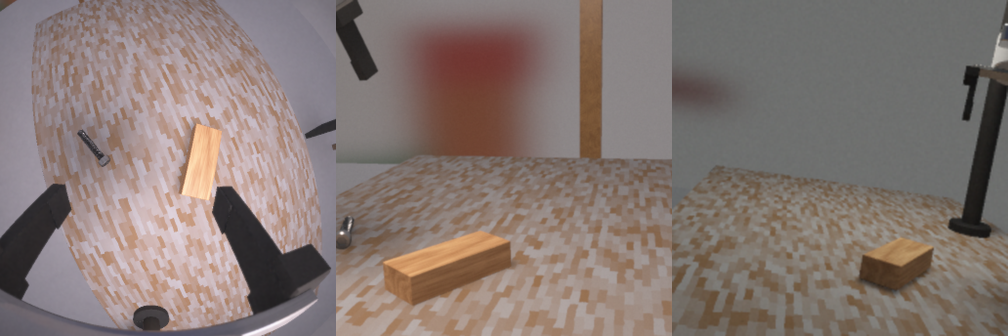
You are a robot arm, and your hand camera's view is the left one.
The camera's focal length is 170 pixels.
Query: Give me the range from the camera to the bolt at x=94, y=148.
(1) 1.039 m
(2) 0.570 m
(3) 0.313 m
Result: 3
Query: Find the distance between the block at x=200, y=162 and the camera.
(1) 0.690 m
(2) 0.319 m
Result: 2
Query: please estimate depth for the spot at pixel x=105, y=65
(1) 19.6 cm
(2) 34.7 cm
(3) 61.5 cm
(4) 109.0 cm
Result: 2
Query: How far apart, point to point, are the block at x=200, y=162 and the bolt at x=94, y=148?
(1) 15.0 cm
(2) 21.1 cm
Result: 2
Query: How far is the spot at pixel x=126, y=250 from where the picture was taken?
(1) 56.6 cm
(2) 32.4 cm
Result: 2
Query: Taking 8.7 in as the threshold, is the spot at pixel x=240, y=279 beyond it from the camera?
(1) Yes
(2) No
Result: 1
